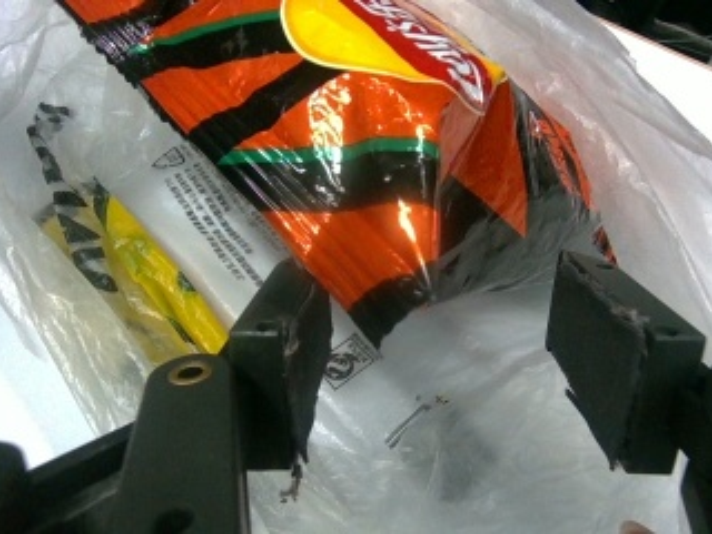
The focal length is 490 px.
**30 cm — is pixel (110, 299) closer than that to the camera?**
Yes.

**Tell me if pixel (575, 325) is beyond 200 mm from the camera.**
No.

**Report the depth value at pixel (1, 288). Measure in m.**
Approx. 0.200 m.

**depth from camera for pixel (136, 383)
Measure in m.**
Approx. 0.172 m.

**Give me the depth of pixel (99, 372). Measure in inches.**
Approx. 6.9 in.

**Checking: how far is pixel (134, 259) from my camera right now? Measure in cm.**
Approx. 19.2 cm.

